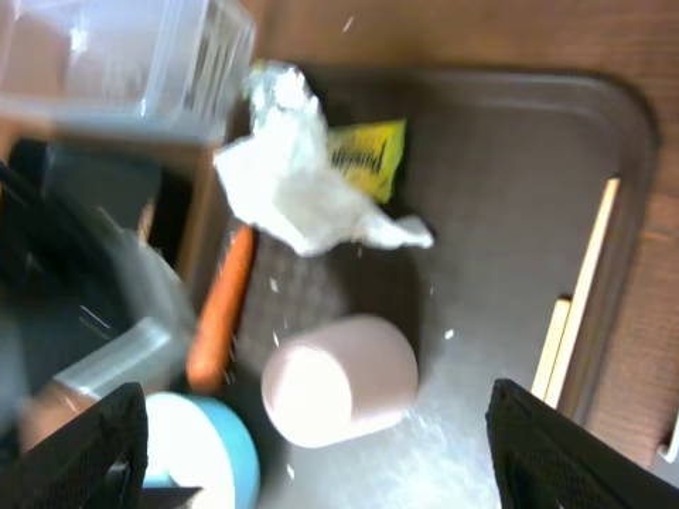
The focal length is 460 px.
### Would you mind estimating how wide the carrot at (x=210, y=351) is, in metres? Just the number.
0.027

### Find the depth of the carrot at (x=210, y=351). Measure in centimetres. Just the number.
35.8

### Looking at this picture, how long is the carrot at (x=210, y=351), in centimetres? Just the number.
13.8

